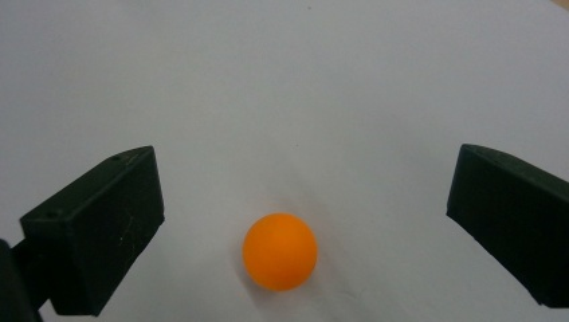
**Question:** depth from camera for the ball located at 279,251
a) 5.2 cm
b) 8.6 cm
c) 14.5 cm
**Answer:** c)

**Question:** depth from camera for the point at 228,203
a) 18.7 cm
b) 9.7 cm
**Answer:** a)

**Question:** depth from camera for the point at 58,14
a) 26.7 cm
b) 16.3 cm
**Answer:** a)

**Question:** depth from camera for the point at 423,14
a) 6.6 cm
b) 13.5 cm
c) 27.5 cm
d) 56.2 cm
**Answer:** c)

